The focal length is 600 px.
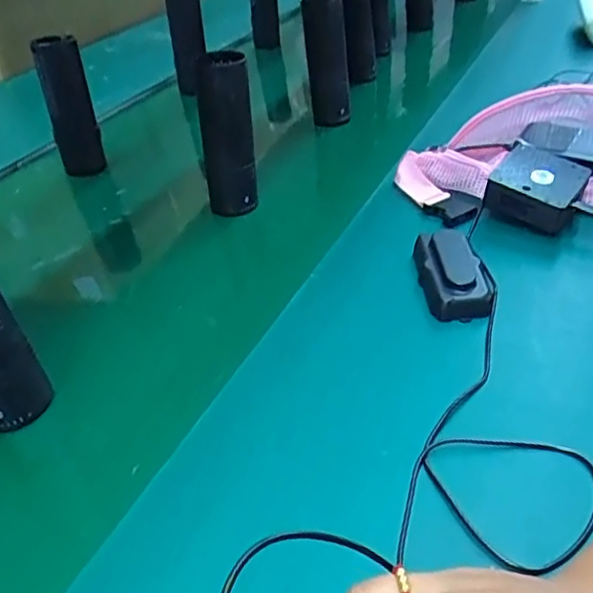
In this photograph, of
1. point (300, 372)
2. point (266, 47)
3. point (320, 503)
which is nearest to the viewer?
point (320, 503)

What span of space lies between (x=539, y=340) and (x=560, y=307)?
0.045 m

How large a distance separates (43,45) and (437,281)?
54.9 cm

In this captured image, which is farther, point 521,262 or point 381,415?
point 521,262

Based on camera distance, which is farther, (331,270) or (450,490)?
(331,270)

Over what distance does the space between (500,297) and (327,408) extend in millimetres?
175

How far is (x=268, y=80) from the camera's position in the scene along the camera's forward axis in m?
1.211

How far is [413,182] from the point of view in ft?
2.107

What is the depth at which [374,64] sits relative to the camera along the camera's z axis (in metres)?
0.954

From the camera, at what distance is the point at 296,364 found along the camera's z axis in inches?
18.79

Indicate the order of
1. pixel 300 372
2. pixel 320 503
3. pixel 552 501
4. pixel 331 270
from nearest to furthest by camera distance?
pixel 552 501, pixel 320 503, pixel 300 372, pixel 331 270

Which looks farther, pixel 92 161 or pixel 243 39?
pixel 243 39

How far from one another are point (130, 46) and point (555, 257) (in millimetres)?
1024

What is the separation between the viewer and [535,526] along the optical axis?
0.340 metres

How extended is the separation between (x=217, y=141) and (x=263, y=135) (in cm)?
66.6

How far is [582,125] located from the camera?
625 mm

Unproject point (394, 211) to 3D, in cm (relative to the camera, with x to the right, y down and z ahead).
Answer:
(10.0, -8.6, 60.4)

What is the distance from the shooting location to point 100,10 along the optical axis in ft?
4.265

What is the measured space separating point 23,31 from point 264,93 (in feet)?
1.541

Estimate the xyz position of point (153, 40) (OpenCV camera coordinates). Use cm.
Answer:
(-28.7, -51.4, 120.2)

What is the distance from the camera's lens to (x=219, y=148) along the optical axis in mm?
631

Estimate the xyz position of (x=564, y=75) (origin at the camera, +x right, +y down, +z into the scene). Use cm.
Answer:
(33.4, -27.4, 73.5)

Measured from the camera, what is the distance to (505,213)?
1.870ft
